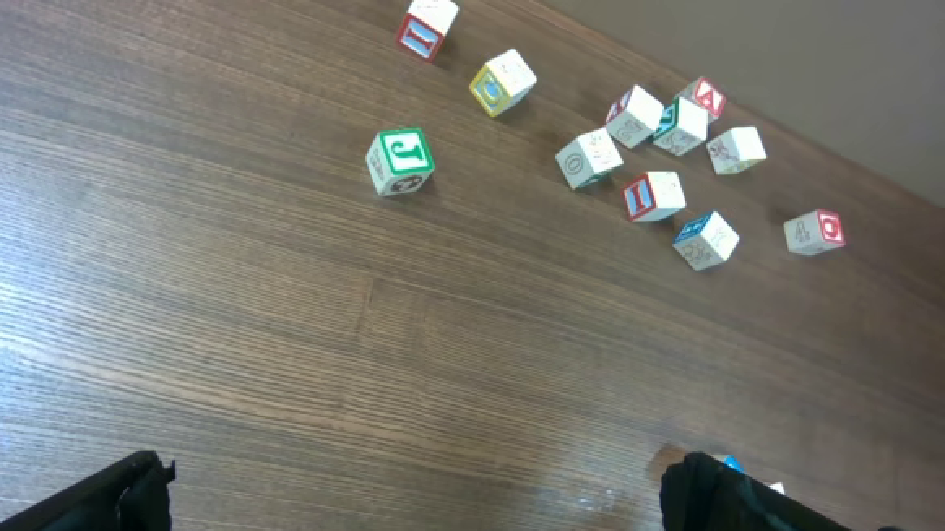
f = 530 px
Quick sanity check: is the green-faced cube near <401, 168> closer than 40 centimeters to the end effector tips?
Yes.
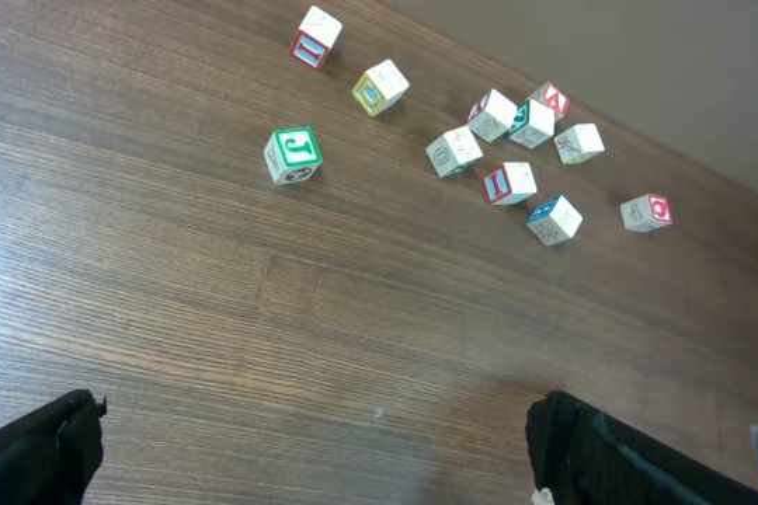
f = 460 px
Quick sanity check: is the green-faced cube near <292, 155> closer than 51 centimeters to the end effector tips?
Yes.
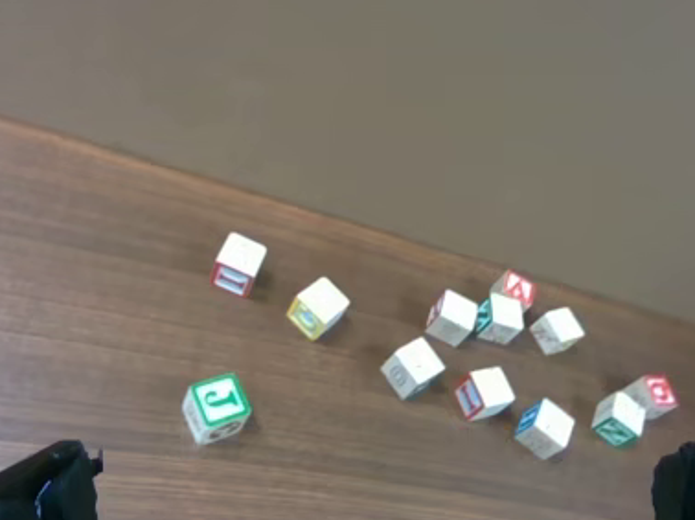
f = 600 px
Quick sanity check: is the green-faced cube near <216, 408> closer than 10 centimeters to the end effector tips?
No.
